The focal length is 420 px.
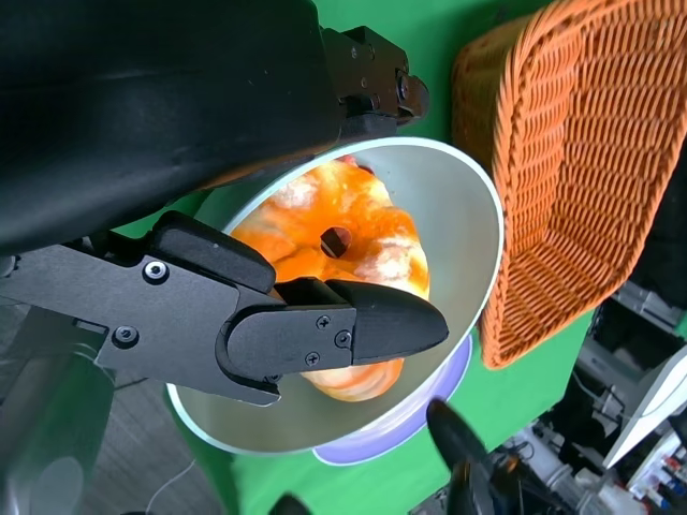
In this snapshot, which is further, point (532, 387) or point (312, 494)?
point (532, 387)

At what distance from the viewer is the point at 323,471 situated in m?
0.489

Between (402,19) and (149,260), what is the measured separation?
225 mm

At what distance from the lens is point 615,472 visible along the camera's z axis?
253.5 centimetres

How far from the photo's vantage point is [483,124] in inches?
9.94

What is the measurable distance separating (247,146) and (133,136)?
2.1cm

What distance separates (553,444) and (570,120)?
335.2 centimetres

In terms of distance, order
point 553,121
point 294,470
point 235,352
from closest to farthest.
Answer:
point 235,352 → point 553,121 → point 294,470

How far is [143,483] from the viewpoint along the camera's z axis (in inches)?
54.52

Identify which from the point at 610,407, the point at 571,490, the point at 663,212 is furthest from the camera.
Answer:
the point at 610,407

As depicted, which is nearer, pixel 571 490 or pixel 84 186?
pixel 84 186

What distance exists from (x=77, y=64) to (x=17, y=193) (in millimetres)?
21

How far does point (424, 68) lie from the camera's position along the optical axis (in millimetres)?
276

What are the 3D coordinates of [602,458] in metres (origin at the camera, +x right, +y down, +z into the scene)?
(1.699, 1.348, 2.801)

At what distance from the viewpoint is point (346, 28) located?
237 millimetres

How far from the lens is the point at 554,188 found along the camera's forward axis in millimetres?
403

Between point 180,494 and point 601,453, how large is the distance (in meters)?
2.766

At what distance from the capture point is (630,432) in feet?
3.887

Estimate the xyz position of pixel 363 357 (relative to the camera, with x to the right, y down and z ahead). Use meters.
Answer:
(0.004, 0.032, 0.135)

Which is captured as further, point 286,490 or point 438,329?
point 286,490

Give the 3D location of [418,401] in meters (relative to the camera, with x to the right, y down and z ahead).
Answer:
(0.076, 0.162, 0.478)

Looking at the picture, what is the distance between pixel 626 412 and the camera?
118.8 cm
